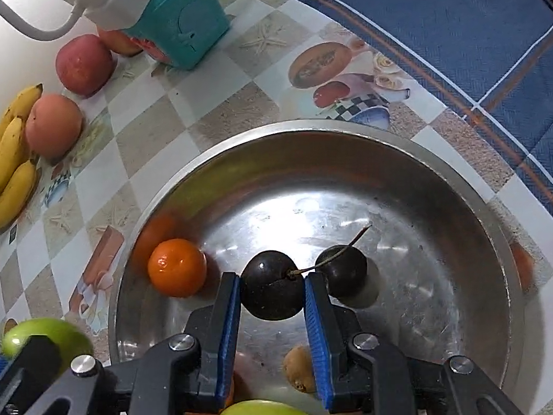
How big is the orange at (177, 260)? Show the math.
Actual size ≈ 3.6 cm
Edge pixels: (177, 238), (177, 297)
Size in the image = 297 − 238 = 59 px
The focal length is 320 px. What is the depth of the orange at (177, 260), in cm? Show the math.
Distance from the camera = focal length × actual size / size in the image = 320 × 3.6 / 59 = 19.5 cm
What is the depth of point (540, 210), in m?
0.138
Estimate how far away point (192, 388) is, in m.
0.067
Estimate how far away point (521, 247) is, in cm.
13.7
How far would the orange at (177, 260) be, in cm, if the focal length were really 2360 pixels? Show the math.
Distance from the camera = focal length × actual size / size in the image = 2360 × 3.6 / 59 = 144.0 cm
